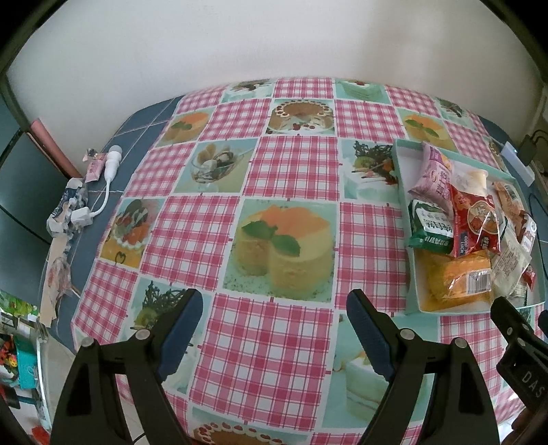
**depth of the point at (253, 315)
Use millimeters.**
194 mm.

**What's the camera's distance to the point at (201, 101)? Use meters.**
0.403 m.

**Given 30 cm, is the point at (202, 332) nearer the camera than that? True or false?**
True.

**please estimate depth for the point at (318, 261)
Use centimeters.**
21.0 cm.

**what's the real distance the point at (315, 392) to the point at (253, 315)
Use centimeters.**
9.7 cm.

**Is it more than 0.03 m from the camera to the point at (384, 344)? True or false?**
True.

